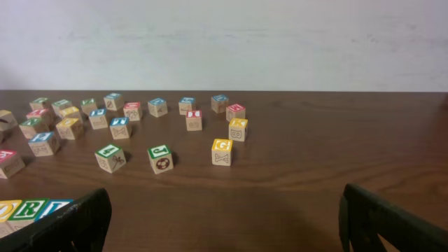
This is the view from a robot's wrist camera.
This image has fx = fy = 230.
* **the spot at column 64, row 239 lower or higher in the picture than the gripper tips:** lower
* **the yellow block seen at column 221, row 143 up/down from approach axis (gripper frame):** down by 10 centimetres
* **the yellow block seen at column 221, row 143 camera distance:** 36 centimetres
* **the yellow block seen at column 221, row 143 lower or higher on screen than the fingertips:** higher
